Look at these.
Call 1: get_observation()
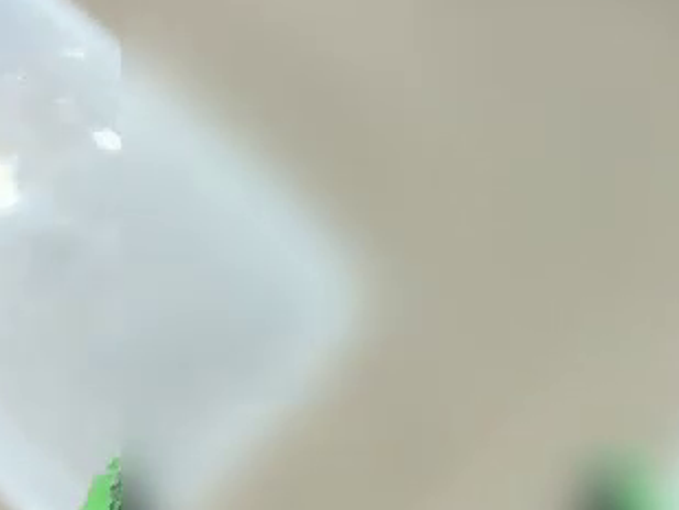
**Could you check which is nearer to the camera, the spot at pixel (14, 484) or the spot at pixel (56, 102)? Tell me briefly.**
The spot at pixel (14, 484) is nearer the lens.

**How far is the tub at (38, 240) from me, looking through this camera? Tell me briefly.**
I'd say 50.6 cm.

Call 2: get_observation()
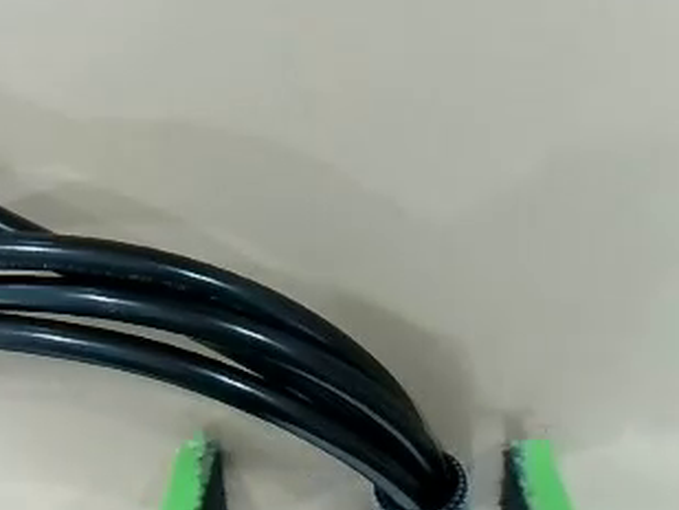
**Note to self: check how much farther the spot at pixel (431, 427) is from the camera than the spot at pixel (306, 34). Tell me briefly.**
About 2.2 cm further away.

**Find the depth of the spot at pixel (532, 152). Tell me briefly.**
13.5 cm, roughly.

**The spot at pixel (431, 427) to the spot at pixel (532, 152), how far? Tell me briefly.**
Just about 5.6 cm.

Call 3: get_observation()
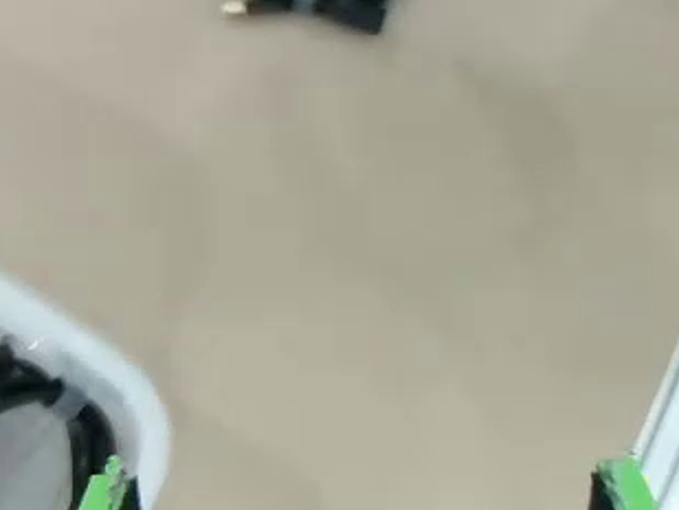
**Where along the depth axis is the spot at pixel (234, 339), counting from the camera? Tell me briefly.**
Its depth is about 41.5 cm.

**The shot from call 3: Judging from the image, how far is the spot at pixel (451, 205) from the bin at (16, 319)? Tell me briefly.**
25.4 cm

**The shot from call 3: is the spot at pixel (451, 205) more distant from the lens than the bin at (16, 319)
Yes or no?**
Yes

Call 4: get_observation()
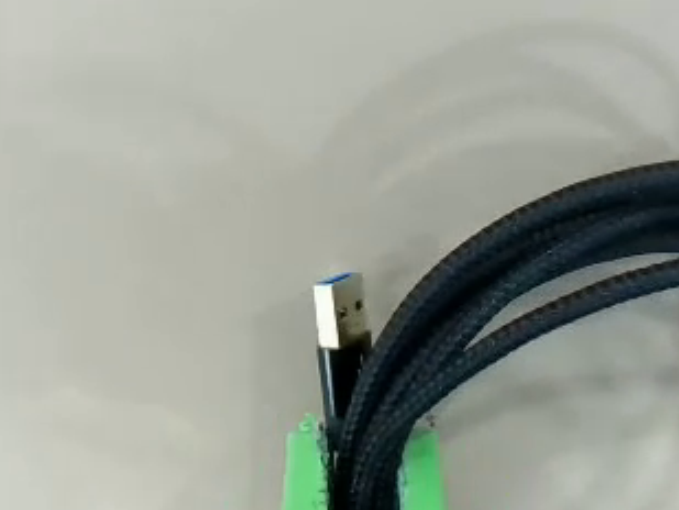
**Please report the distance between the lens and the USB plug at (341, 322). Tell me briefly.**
About 15.3 cm.

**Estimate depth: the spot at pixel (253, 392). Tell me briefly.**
Its depth is about 17.1 cm.

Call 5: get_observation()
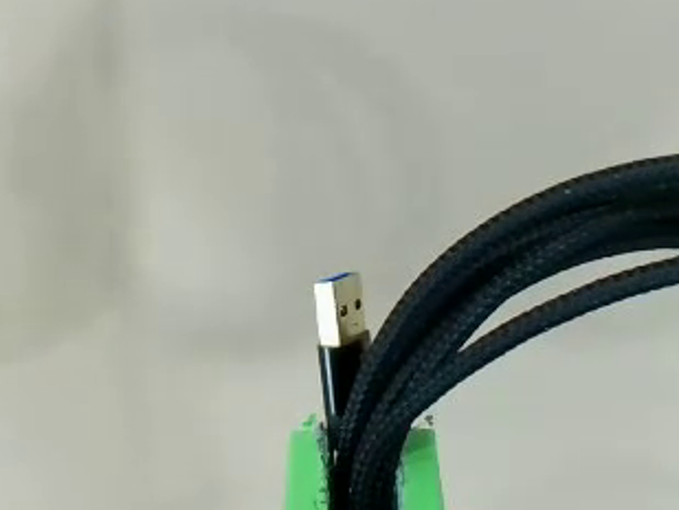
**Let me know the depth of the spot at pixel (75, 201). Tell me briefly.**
Looks like 32.0 cm.

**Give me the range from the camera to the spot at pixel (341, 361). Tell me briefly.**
Around 15.6 cm.

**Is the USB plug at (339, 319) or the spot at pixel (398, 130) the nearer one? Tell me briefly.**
The USB plug at (339, 319) is closer.

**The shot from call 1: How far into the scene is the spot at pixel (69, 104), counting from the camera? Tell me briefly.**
The camera is 53.2 cm from the spot at pixel (69, 104).

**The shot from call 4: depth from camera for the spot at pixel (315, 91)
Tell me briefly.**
Approximately 15.7 cm.

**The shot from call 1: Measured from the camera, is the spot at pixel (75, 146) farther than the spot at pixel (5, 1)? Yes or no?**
Yes

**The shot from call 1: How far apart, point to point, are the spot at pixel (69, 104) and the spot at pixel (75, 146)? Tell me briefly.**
Somewhere around 3.2 cm.

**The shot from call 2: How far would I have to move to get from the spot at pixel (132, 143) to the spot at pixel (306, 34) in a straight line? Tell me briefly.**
Roughly 3.6 cm in a straight line.

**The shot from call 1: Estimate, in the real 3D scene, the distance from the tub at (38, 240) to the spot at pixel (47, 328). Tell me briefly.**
Somewhere around 6.0 cm.

